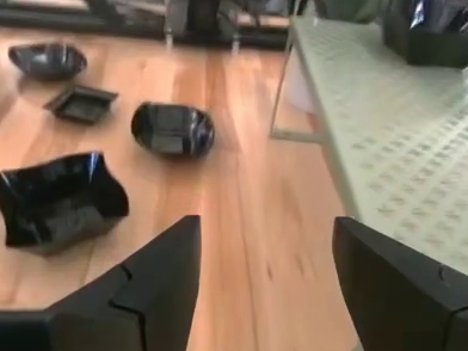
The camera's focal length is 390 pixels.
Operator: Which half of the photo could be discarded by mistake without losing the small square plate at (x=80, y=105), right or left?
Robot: Right
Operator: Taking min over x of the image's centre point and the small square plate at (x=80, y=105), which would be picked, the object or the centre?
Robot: The object
